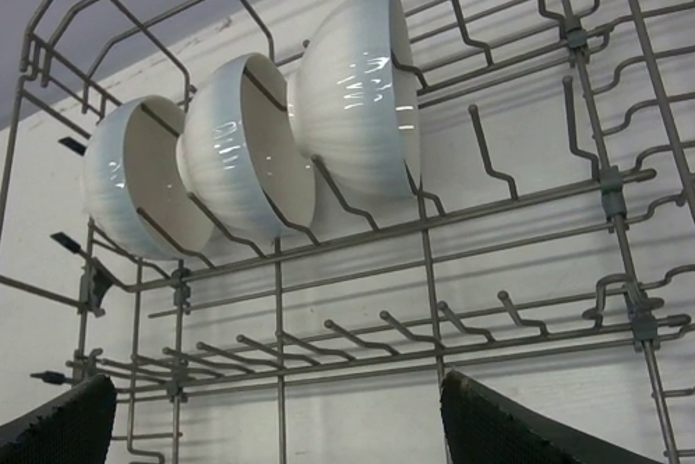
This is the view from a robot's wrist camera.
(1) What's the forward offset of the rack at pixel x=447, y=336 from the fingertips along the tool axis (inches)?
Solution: 5.3
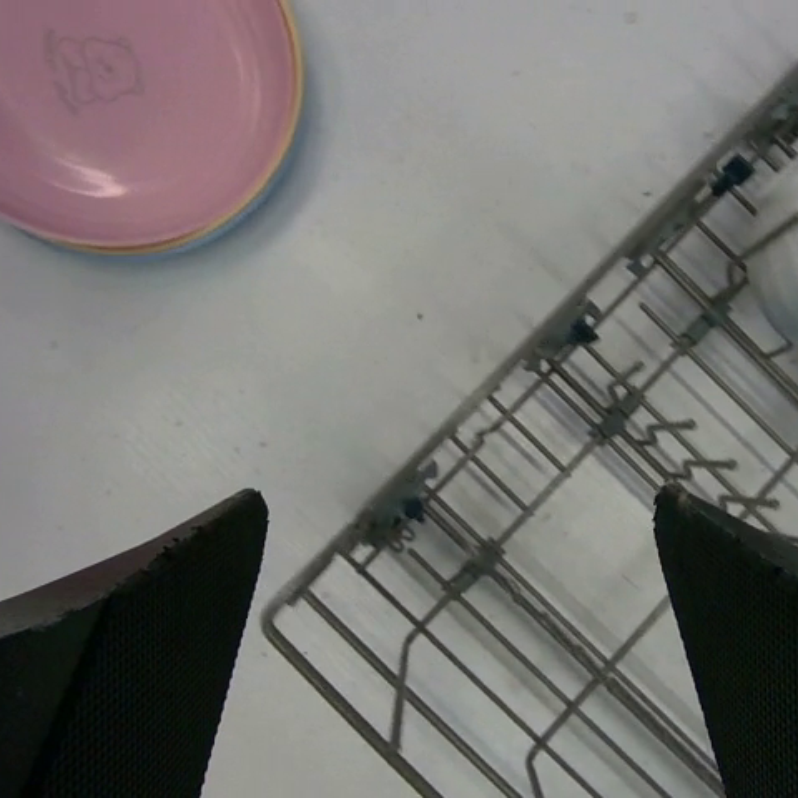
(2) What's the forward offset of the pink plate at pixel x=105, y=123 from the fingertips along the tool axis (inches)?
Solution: 11.1
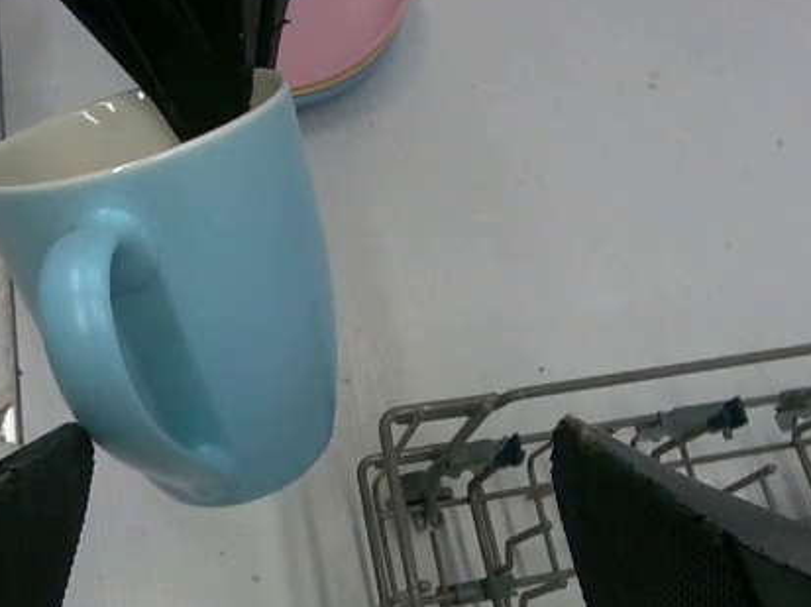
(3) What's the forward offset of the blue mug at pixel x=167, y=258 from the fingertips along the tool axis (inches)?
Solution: 1.2
